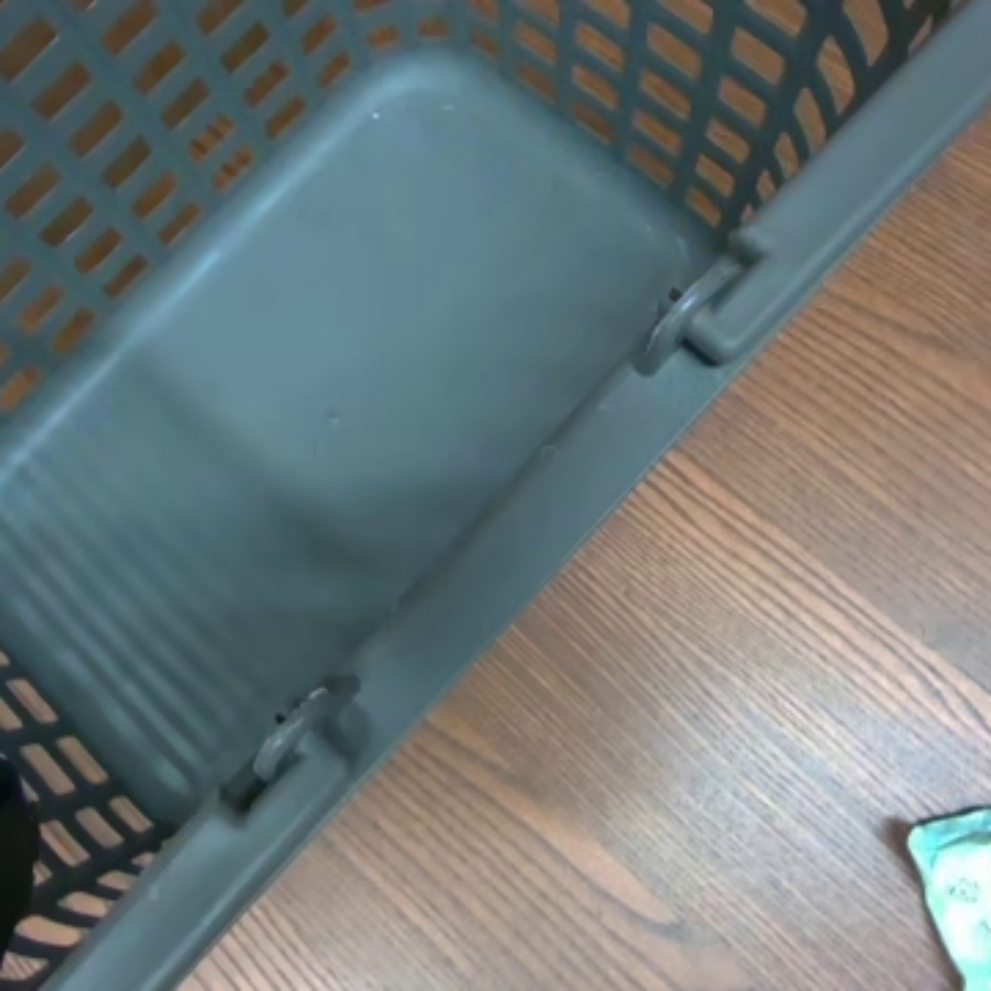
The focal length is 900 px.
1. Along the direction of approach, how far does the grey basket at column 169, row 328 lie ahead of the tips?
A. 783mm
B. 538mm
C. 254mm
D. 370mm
D
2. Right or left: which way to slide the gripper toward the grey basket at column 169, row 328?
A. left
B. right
A
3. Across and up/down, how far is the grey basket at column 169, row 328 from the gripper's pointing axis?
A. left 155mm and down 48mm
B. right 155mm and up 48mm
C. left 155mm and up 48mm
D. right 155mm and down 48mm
A
